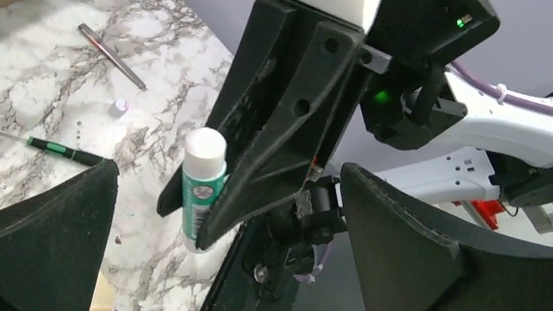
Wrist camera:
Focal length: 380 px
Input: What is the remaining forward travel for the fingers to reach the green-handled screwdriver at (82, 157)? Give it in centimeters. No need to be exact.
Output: Approx. 18 cm
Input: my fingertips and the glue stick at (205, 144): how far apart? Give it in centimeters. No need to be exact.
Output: Approx. 2 cm
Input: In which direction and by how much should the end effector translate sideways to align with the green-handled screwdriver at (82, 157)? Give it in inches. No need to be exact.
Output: 7 in to the left
